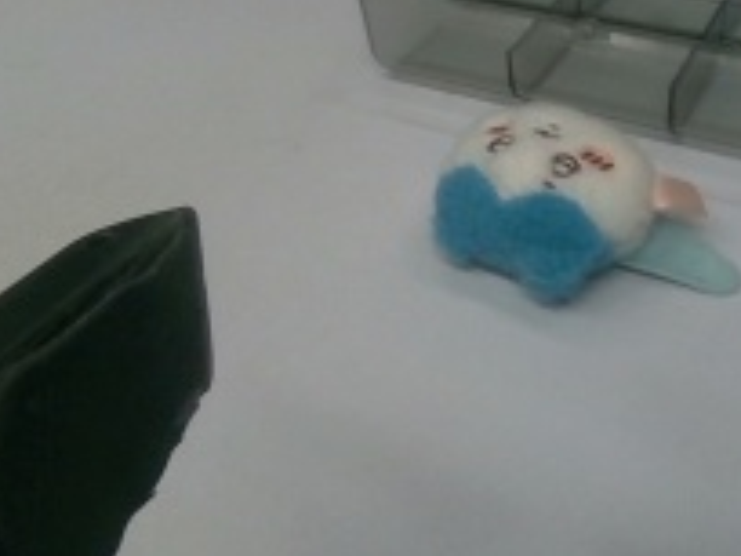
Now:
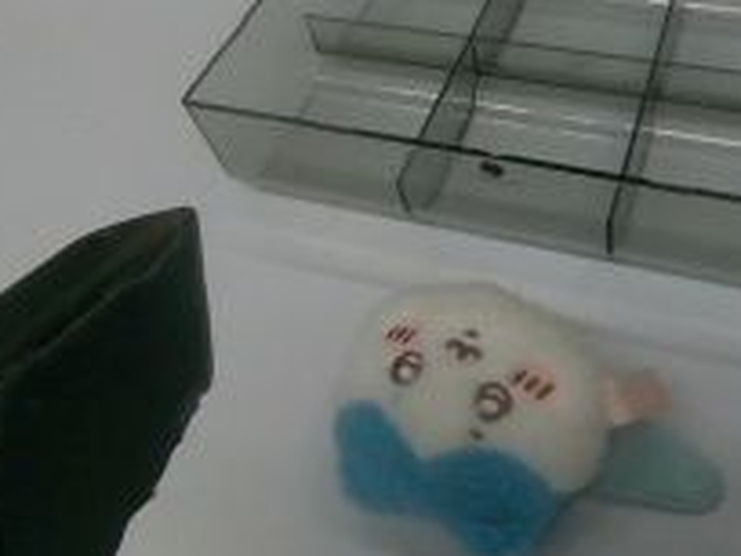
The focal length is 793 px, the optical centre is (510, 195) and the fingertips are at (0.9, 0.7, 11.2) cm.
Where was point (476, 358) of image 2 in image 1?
[556, 139]
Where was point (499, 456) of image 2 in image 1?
[564, 199]
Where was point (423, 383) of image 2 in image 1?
[511, 150]
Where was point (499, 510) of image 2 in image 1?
[559, 238]
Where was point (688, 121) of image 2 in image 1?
out of view
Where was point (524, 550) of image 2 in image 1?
[575, 280]
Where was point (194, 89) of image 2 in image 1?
out of view
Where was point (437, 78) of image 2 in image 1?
[547, 18]
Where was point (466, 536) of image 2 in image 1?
[530, 267]
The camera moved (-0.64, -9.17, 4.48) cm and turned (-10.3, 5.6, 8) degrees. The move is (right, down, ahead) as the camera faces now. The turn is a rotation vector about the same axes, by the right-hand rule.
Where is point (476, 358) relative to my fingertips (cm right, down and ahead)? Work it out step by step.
Match in image 1: (556, 139)
Lens distortion: small
Without the rotation = (556, 139) rotated by (10.3, -5.6, -8) degrees = (460, -8)
Parallax in y = -8 - 358 = -366 px
Pixels from centre = -8 - 195 = -203 px
Depth = (focal length * move down - pixels from centre * move ahead) / parallax = (793 * (-9.17) - (-203) * 4.48) / (-366) = (-7271.81 - (-909.44)) / (-366) = -6362.37 / (-366) = 17.4 cm
Right of the camera = (x - centre x) * depth / focal length = (476 - 510) * 17.4 / 793 = -0.7 cm
Down from the camera = (y - centre y) * depth / focal length = (358 - 195) * 17.4 / 793 = 3.6 cm
From the fingertips = (right, down, depth) - fingertips = (-0.7, 3.6, 17.4) - (0.9, 0.7, 11.2) = (-1.6, 2.9, 6.2) cm
Would closing now pinch that exact spot? no
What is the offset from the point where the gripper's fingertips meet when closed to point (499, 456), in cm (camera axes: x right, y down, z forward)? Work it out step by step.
Match in image 1: (564, 199)
Lens distortion: small
Without the rotation = (564, 199) rotated by (10.3, -5.6, -8) degrees = (477, 53)
Parallax in y = 53 - 456 = -403 px
Pixels from centre = 53 - 195 = -142 px
Depth = (focal length * move down - pixels from centre * move ahead) / parallax = (793 * (-9.17) - (-142) * 4.48) / (-403) = (-7271.81 - (-636.16)) / (-403) = -6635.65 / (-403) = 16.5 cm
Right of the camera = (x - centre x) * depth / focal length = (499 - 510) * 16.5 / 793 = -0.2 cm
Down from the camera = (y - centre y) * depth / focal length = (456 - 195) * 16.5 / 793 = 5.4 cm
From the fingertips = (right, down, depth) - fingertips = (-0.2, 5.4, 16.5) - (0.9, 0.7, 11.2) = (-1.1, 4.7, 5.3) cm
Would closing now pinch that exact spot? no
